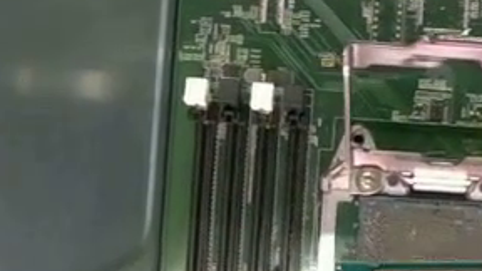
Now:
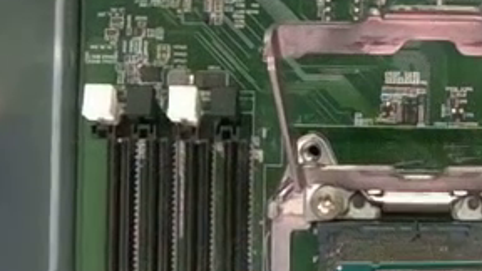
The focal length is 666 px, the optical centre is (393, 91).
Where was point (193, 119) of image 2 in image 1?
[268, 109]
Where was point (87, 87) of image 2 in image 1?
[188, 80]
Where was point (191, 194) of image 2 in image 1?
[260, 169]
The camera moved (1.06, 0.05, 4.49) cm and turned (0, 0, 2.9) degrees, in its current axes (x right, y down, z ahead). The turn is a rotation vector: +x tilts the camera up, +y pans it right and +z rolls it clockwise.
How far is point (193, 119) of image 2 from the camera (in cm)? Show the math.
In image 1: (268, 109)
Lens distortion: small
Without the rotation = (268, 109) rotated by (0, 0, -2.9) degrees = (269, 115)
Shift in x = 269 - 193 = 76 px
Pixels from centre = 269 - 393 = -124 px
Depth = (focal length × move right - pixels from centre × move ahead) / shift = (666 × 1.06 - (-124) × 4.49) / 76 = (705.96 - (-556.76)) / 76 = 1262.72 / 76 = 16.6 cm
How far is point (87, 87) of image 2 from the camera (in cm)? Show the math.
In image 1: (188, 80)
Lens distortion: small
Without the rotation = (188, 80) rotated by (0, 0, -2.9) degrees = (188, 90)
Shift in x = 188 - 87 = 101 px
Pixels from centre = 188 - 393 = -205 px
Depth = (focal length × move right - pixels from centre × move ahead) / shift = (666 × 1.06 - (-205) × 4.49) / 101 = (705.96 - (-920.45)) / 101 = 1626.41 / 101 = 16.1 cm
